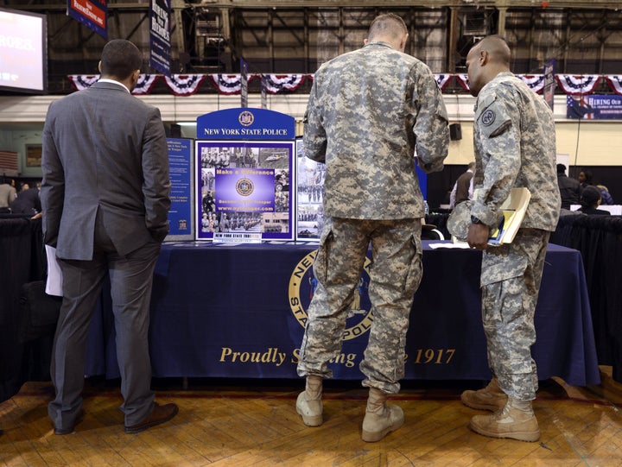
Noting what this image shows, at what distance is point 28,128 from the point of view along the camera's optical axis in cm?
1427

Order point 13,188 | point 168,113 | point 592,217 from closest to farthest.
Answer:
point 592,217
point 13,188
point 168,113

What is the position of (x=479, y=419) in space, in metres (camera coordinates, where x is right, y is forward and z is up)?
(0.73, 2.03, -0.81)

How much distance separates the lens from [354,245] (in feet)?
6.30

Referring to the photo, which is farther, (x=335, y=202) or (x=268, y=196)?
(x=268, y=196)

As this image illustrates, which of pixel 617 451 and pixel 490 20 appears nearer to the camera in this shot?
pixel 617 451

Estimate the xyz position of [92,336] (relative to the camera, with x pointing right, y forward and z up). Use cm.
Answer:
(-110, 233, -52)

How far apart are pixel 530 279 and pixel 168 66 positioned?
752cm

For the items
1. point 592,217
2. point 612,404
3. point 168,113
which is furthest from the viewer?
point 168,113

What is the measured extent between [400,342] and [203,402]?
3.49ft

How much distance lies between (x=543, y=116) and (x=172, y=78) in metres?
11.5

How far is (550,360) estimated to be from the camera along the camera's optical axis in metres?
2.31

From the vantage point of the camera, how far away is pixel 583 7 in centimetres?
1303

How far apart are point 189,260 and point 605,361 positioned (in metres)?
2.35

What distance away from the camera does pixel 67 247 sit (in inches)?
73.5

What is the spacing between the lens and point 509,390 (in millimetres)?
1963

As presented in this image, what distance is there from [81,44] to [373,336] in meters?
15.7

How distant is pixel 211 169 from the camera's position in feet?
8.38

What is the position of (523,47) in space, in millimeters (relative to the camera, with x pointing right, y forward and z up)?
(6202, 13578, 5432)

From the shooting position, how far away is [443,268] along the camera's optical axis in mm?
2285

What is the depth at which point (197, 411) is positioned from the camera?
222cm

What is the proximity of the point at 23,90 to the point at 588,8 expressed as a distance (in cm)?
1504

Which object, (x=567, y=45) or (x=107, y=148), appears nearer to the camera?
(x=107, y=148)
